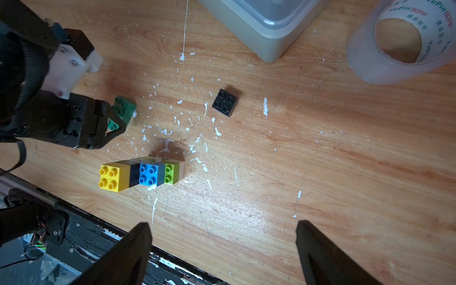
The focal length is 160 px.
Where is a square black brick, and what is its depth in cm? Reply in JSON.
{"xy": [225, 102], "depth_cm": 25.7}
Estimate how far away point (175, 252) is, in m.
0.305
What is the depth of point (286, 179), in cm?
25.5
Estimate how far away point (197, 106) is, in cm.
29.0
